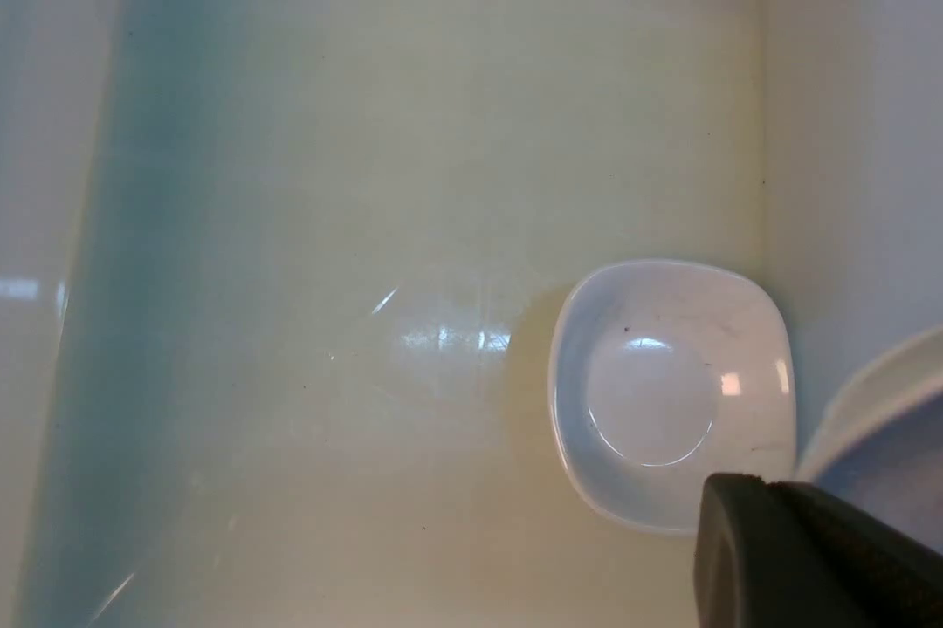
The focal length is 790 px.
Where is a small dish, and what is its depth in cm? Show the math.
Pixel: (669, 372)
Edges: (671, 261), (671, 533)
Size in pixels = 533 - 261 = 272 px
Actual size ≈ 13.3 cm
Depth = focal length * actual size / size in pixels = 790 * 13.3 / 272 = 38.6 cm
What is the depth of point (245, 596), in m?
0.323
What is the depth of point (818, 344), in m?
0.377
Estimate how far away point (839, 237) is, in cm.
36.6
